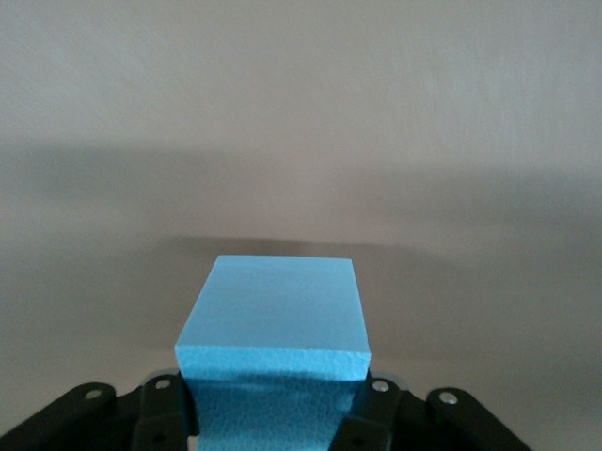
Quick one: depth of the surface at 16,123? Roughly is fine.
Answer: Approx. 196 millimeters
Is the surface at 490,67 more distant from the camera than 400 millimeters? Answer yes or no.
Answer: No
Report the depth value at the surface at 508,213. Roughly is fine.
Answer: Approx. 206 millimeters
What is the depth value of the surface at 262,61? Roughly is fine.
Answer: Approx. 188 millimeters
